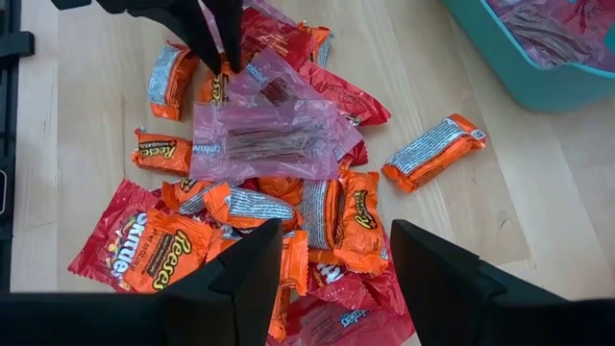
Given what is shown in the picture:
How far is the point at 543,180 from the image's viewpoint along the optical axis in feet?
0.76

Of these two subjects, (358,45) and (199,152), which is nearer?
(199,152)

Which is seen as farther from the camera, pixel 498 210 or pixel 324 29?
pixel 324 29

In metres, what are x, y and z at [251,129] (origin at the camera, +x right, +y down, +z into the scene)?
(-0.045, -0.036, 0.239)

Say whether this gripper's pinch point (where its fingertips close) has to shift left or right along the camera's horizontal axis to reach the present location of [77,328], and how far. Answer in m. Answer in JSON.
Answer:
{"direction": "left", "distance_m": 0.037}

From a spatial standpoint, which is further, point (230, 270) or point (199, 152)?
point (199, 152)

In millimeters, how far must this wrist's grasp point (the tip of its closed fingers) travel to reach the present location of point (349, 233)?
102

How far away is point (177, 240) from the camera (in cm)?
22.7

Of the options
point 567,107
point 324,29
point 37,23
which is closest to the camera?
point 567,107

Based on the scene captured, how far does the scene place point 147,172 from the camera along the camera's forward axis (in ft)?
0.90

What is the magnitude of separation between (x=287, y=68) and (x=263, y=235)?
19.4 cm

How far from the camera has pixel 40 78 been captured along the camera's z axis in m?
0.31

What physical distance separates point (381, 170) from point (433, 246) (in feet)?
0.56

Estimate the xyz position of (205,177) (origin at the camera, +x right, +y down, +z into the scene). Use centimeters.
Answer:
(-7.8, 0.1, 23.2)

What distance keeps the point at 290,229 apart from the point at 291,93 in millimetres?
105

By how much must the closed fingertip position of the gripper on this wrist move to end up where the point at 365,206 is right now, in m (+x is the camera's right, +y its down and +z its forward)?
(0.029, 0.003, 0.111)

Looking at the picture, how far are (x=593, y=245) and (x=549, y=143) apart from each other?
78 millimetres

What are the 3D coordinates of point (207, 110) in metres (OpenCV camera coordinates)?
(-0.080, -0.051, 0.243)

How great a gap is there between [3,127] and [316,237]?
0.33 meters

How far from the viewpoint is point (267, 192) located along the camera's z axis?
9.35 inches

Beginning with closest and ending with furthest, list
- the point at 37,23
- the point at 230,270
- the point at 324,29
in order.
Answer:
1. the point at 230,270
2. the point at 324,29
3. the point at 37,23

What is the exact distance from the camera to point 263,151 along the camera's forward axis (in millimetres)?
233

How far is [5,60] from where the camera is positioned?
31.7cm

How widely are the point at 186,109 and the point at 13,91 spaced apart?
0.19 m

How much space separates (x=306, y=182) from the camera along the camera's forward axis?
9.16 inches

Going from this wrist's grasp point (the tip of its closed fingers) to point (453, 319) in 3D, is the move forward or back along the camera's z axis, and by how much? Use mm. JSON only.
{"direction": "back", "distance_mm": 40}

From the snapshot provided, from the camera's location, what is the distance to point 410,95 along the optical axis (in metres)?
0.26
